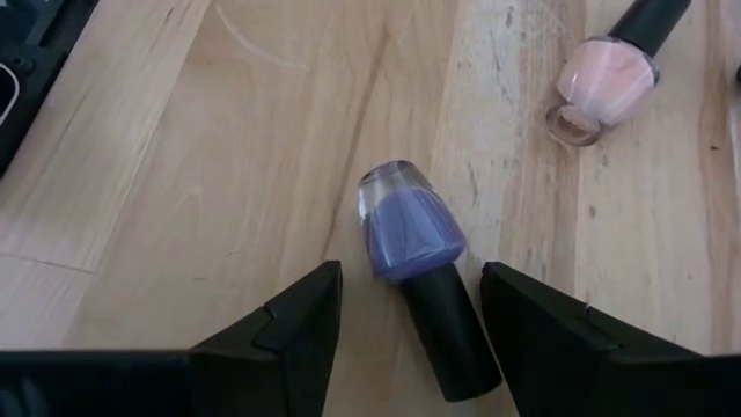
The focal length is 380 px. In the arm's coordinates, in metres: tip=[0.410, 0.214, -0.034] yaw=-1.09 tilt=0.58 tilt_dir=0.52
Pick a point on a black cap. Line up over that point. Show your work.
Black cap: pixel (450, 337)
Where the gripper would land: (408, 273)
Gap right in the picture ~ 0.009 m
Gap up in the picture ~ -0.017 m
Picture right, in the arm's axes = (cos(yaw), sin(yaw)) = (cos(-1.09), sin(-1.09)) = (0.462, -0.887)
Picture up, in the arm's axes = (-sin(yaw), cos(yaw)) = (0.887, 0.462)
Move = gap right * picture right + gap up * picture up = 0.009 * (0.462, -0.887) + (-0.017) * (0.887, 0.462) = (-0.011, -0.016) m
Goal = tip + move = (0.410, 0.214) + (-0.011, -0.016) = (0.399, 0.198) m
Length of the move = sqrt((-0.011)**2 + (-0.016)**2) = 0.019 m
Already lined up (within 0.02 m)? 0.019 < 0.02, so yes
